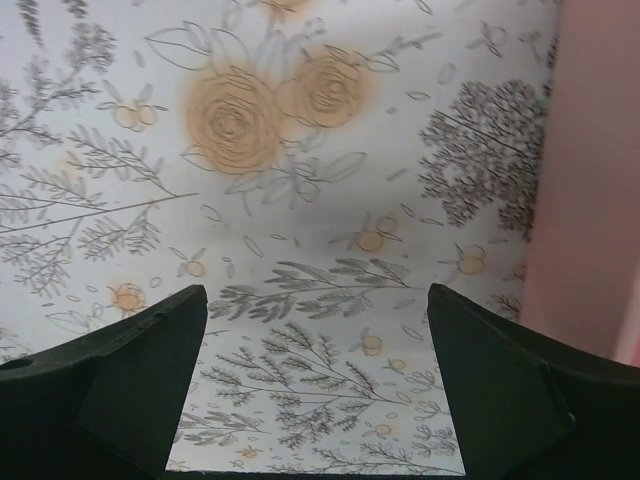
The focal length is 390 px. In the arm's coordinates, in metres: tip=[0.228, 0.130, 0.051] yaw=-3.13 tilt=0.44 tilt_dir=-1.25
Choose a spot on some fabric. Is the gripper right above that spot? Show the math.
Fabric: pixel (312, 159)
Going straight down, the gripper lands at: (329, 248)
Error right in the picture ≈ -0.008 m
Error up in the picture ≈ 0.042 m
Picture right, in the arm's axes = (cos(yaw), sin(yaw)) = (cos(-3.13), sin(-3.13)) = (-1.000, -0.012)
Picture up, in the arm's axes = (-sin(yaw), cos(yaw)) = (0.012, -1.000)
Move = error right * picture right + error up * picture up = -0.008 * (-1.000, -0.012) + 0.042 * (0.012, -1.000) = (0.009, -0.042) m
New position = tip + move = (0.228, 0.130) + (0.009, -0.042) = (0.237, 0.088) m
Length of the move = sqrt(0.009^2 + (-0.042)^2) = 0.043 m
Lined up (within 0.02 m)? 0.043 >= 0.02, so no
